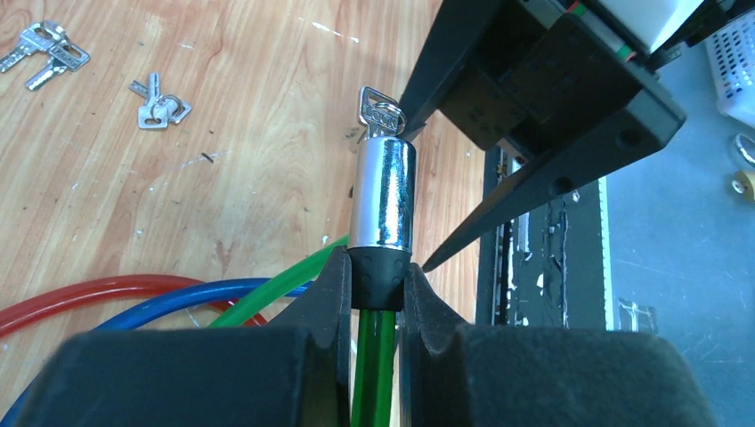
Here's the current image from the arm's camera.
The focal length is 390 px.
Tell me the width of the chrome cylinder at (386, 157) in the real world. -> 0.8 inches
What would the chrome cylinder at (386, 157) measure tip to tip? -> 1.5 inches
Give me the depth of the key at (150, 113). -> 10.0 inches
